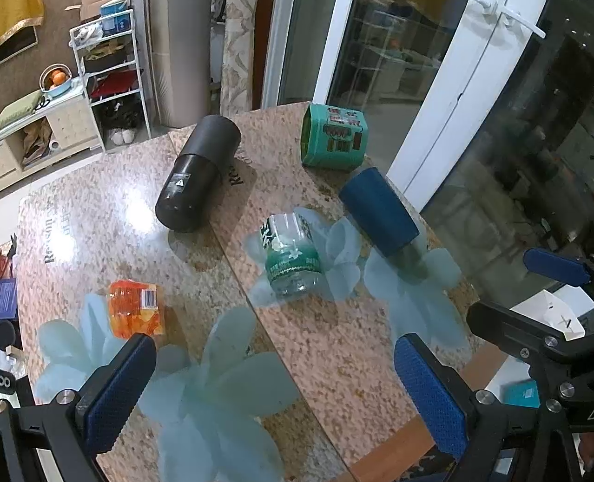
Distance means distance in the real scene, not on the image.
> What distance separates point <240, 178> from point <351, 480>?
Approximately 44.7 centimetres
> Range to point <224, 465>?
Approximately 22.5 centimetres
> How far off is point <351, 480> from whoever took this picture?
Approximately 23.4 centimetres
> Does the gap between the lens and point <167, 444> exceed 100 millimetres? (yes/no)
Yes
